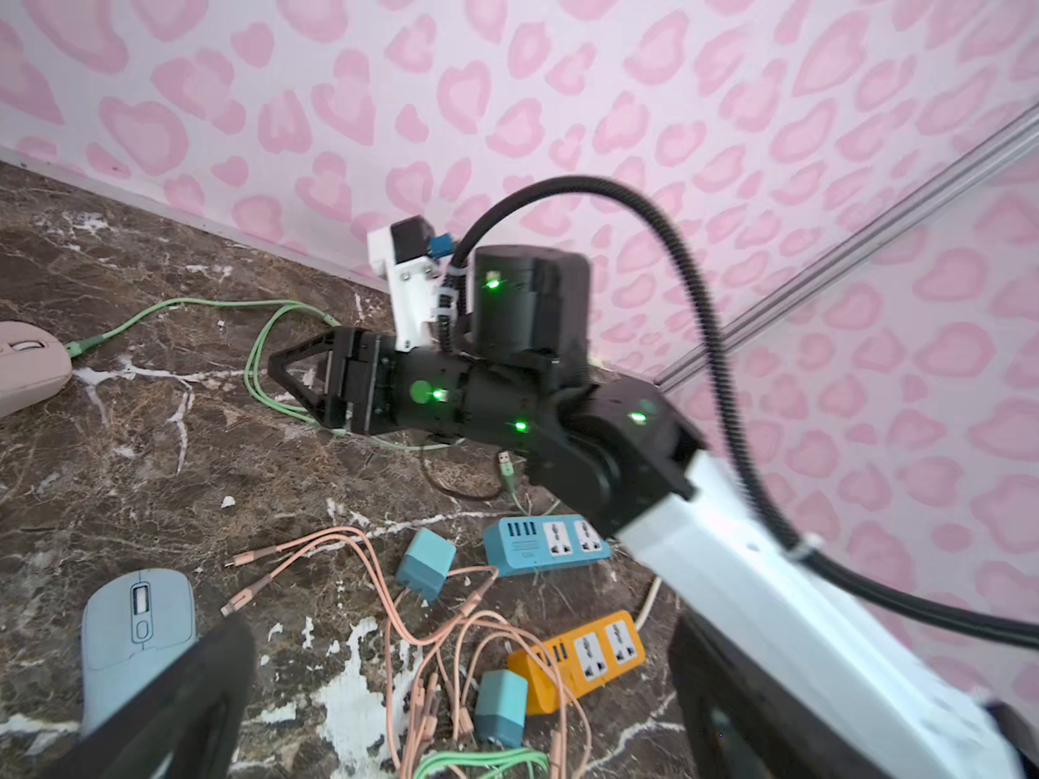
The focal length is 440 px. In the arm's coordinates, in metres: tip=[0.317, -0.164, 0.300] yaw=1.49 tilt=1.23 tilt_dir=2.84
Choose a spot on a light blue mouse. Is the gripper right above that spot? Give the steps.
Light blue mouse: pixel (136, 626)
Where the gripper would land: (227, 729)
Offset right in the picture ~ -0.072 m
Offset up in the picture ~ 0.043 m
Picture right, in the arm's axes = (cos(yaw), sin(yaw)) = (cos(1.49), sin(1.49)) = (0.081, 0.997)
Picture up, in the arm's axes = (-sin(yaw), cos(yaw)) = (-0.997, 0.081)
Move = offset right * picture right + offset up * picture up = -0.072 * (0.081, 0.997) + 0.043 * (-0.997, 0.081) = (-0.049, -0.068) m
Target = tip + move = (0.317, -0.164) + (-0.049, -0.068) = (0.268, -0.232) m
Distance to move = sqrt((-0.049)**2 + (-0.068)**2) = 0.084 m
Lined up (within 0.02 m)? 0.084 >= 0.02, so no
